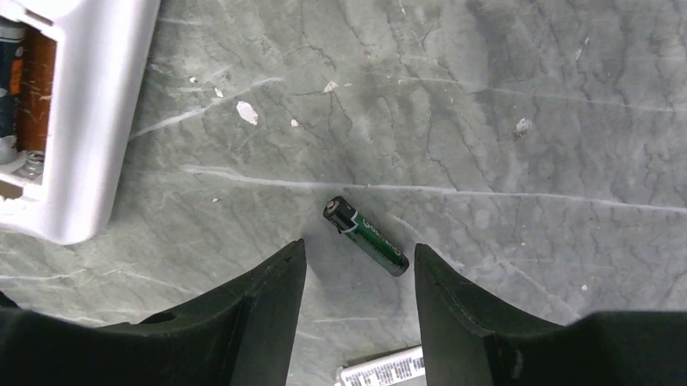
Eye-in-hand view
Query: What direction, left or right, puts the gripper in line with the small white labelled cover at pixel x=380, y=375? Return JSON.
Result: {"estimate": "right"}
